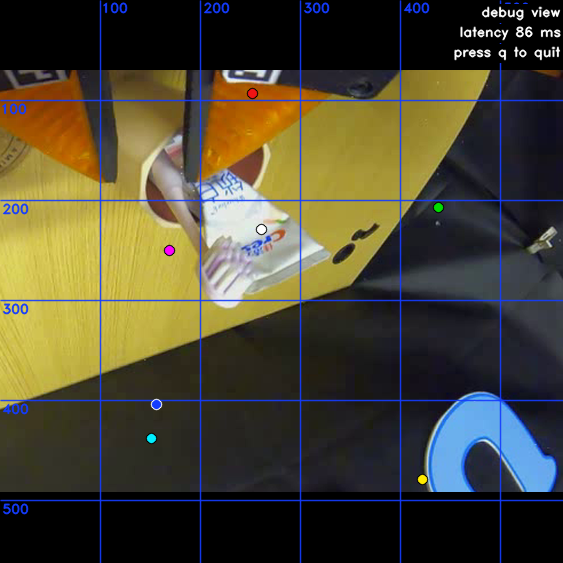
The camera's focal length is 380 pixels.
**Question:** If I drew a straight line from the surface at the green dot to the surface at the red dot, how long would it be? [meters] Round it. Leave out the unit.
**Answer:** 0.87

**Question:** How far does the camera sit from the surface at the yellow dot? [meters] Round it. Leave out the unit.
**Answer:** 0.39

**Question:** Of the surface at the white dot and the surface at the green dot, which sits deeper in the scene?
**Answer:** surface at the green dot

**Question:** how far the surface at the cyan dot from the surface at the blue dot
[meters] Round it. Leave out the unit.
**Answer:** 0.05

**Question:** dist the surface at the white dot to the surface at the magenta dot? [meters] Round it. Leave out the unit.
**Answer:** 0.21

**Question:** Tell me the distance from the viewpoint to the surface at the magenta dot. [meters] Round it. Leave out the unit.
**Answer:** 0.35

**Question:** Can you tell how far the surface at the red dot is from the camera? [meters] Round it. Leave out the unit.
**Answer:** 0.09

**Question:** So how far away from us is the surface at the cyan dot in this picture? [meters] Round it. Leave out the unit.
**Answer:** 0.36

